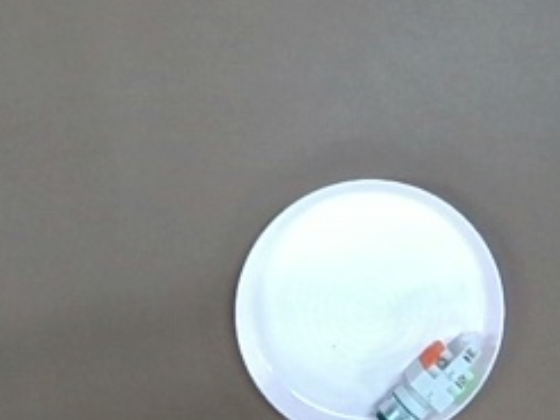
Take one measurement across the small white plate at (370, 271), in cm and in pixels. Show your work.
Actual size ~ 18.3 cm
Opposite edges: (236, 312), (502, 312)
Apparent size = 502 - 236 = 266 px
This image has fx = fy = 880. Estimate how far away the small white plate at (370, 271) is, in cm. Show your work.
Depth = focal length * actual size / apparent size = 880 * 18.3 / 266 = 60.5 cm
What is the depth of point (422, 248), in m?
0.609
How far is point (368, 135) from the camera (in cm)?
60.2
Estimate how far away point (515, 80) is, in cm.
59.5
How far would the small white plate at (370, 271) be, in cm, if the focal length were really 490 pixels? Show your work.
Depth = focal length * actual size / apparent size = 490 * 18.3 / 266 = 33.7 cm
